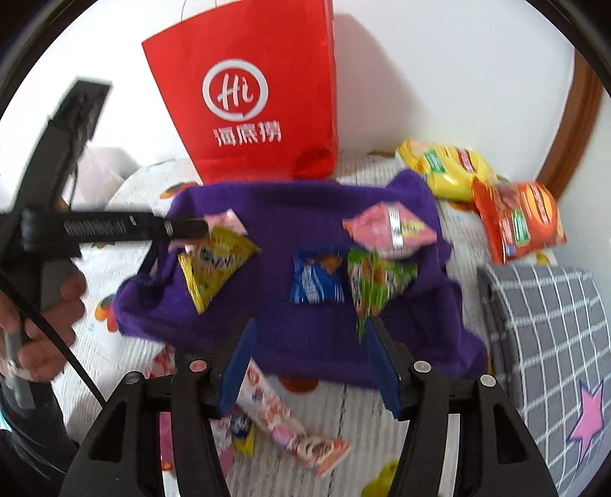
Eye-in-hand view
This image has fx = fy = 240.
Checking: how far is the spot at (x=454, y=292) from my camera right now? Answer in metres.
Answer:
0.179 m.
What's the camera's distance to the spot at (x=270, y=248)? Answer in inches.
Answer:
10.4 in.
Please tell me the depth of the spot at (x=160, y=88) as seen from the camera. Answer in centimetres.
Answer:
20.1 cm.
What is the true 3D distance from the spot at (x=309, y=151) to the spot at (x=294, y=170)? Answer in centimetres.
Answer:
4.0 cm.
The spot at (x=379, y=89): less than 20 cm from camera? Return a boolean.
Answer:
False
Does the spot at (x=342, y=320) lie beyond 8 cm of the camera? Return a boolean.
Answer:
True
